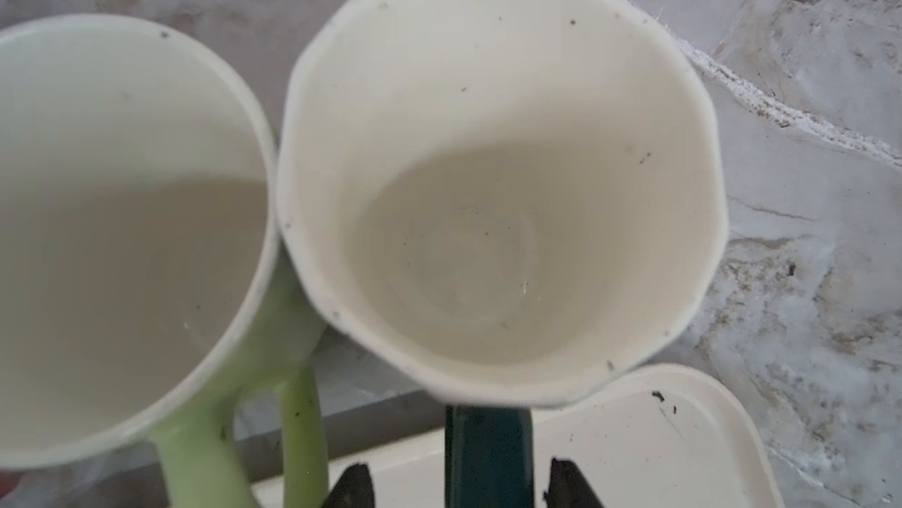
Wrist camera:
> In a 180-degree rotated copy of this photo, is the gripper to the left of the mug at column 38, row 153?
yes
> With the picture turned half a revolution, where would the mug lie relative to the gripper, left or right?
right
